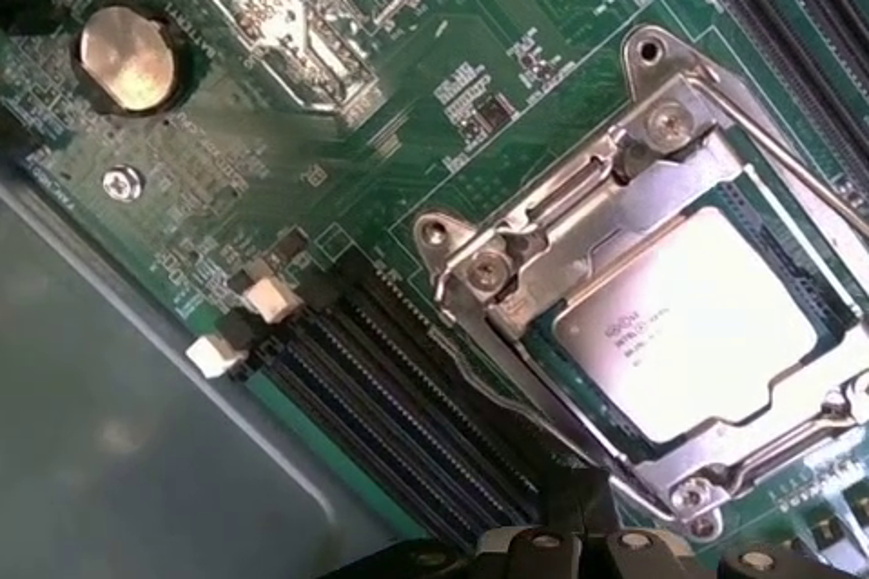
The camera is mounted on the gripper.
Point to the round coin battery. (124, 58)
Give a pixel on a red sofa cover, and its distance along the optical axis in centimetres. Red sofa cover not visible
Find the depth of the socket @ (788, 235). Approx. 14 centimetres
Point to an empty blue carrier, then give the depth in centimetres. No empty blue carrier in this image
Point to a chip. (692, 325)
